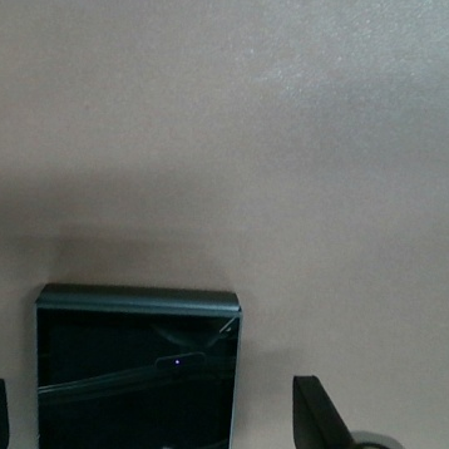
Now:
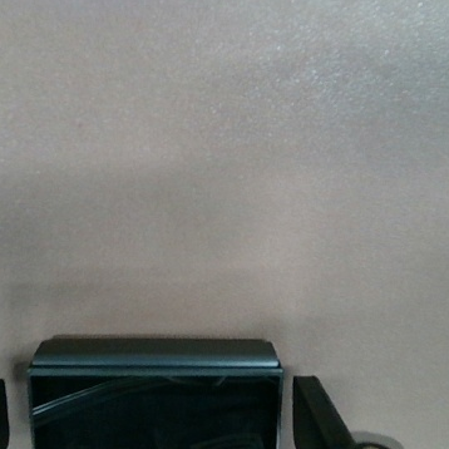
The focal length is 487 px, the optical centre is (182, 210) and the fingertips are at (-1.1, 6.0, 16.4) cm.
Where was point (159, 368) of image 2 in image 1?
[143, 307]
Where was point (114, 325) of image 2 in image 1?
[107, 273]
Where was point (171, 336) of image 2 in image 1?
[153, 285]
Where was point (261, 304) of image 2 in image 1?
[228, 263]
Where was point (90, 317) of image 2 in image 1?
[87, 266]
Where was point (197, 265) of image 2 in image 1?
[177, 228]
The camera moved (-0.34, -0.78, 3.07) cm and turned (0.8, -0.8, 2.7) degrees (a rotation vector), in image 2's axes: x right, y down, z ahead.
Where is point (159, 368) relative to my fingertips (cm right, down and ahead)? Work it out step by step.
In image 1: (143, 307)
Lens distortion: small
Without the rotation = (143, 307) rotated by (-0.8, 0.8, -2.7) degrees = (155, 316)
Disparity in y = 316 − 368 = -52 px
Pixels from centre = 316 − 210 = 106 px
Depth = (focal length × move down − pixels from centre × move ahead) ÷ disparity = (487 × (-0.78) − 106 × 3.07) ÷ (-52) = (-379.86 − 325.42) ÷ (-52) = -705.28 ÷ (-52) = 13.6 cm
Right of the camera = (x − centre x) × depth ÷ focal length = (159 − 182) × 13.6 ÷ 487 = -0.6 cm
Down from the camera = (y − centre y) × depth ÷ focal length = (368 − 210) × 13.6 ÷ 487 = 4.4 cm
From the fingertips = (right, down, depth) − fingertips = (-0.6, 4.4, 13.6) − (-1.1, 6.0, 16.4) = (0.5, -1.6, -2.8) cm
Would the fingertips close on that exact spot? no
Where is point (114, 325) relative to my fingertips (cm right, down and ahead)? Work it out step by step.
In image 1: (107, 273)
Lens distortion: small
Without the rotation = (107, 273) rotated by (-0.8, 0.8, -2.7) degrees = (117, 283)
Disparity in y = 283 − 325 = -42 px
Pixels from centre = 283 − 210 = 73 px
Depth = (focal length × move down − pixels from centre × move ahead) ÷ disparity = (487 × (-0.78) − 73 × 3.07) ÷ (-42) = (-379.86 − 224.11) ÷ (-42) = -603.97 ÷ (-42) = 14.4 cm
Right of the camera = (x − centre x) × depth ÷ focal length = (114 − 182) × 14.4 ÷ 487 = -2.0 cm
Down from the camera = (y − centre y) × depth ÷ focal length = (325 − 210) × 14.4 ÷ 487 = 3.4 cm
From the fingertips = (right, down, depth) − fingertips = (-2.0, 3.4, 14.4) − (-1.1, 6.0, 16.4) = (-0.9, -2.6, -2.0) cm
Would the fingertips close on that exact spot? no
